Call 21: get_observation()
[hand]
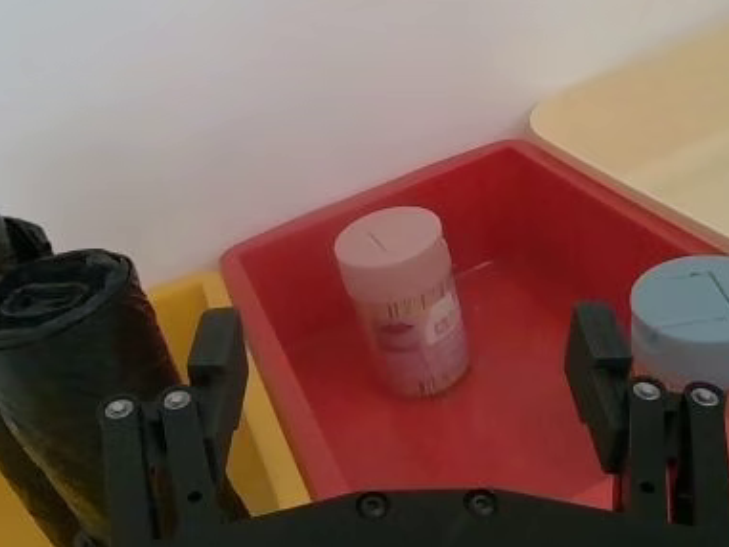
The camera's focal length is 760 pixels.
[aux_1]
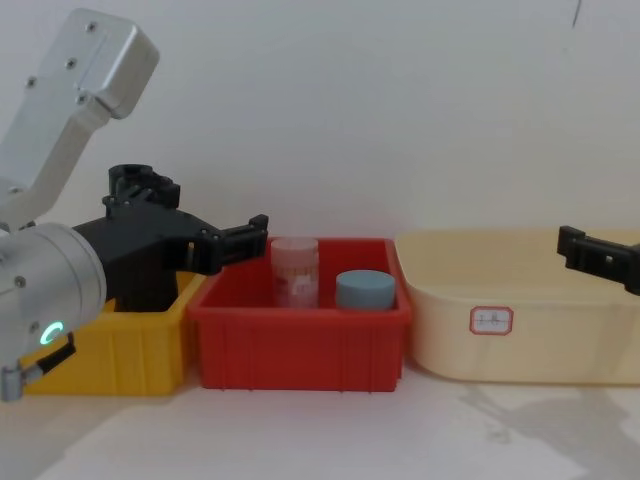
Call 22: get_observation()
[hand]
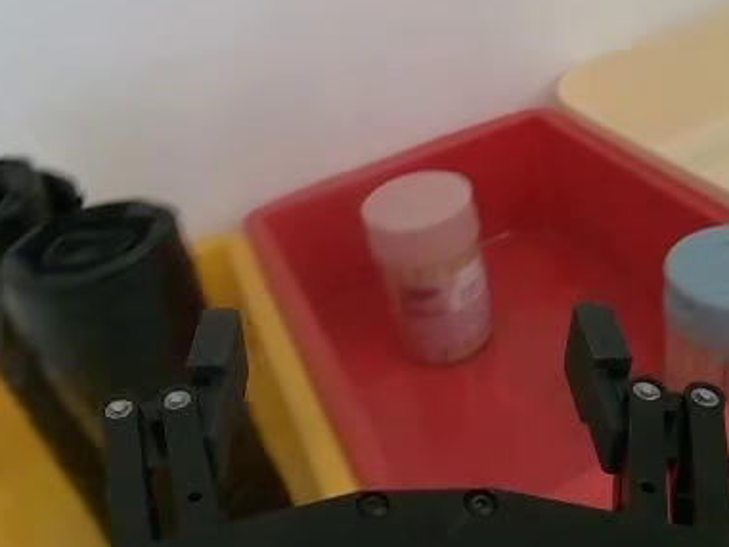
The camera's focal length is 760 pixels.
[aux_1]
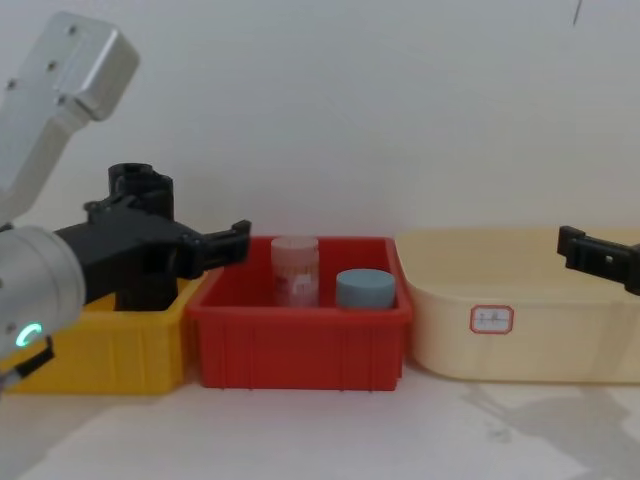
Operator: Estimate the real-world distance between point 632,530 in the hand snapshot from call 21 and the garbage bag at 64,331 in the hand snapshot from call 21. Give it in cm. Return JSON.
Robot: {"result_cm": 13.8}
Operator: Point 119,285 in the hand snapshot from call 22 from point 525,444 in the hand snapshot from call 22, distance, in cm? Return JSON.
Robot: {"result_cm": 21.1}
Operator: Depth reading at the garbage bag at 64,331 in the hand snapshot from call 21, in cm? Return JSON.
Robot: {"result_cm": 18.6}
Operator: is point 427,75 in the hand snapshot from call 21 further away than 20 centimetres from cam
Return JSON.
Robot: {"result": true}
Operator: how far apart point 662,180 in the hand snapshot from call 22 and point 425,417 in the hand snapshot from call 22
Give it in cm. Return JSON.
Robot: {"result_cm": 16.1}
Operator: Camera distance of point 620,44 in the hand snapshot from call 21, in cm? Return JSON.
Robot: {"result_cm": 48.1}
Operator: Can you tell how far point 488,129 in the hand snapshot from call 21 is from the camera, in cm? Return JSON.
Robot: {"result_cm": 45.7}
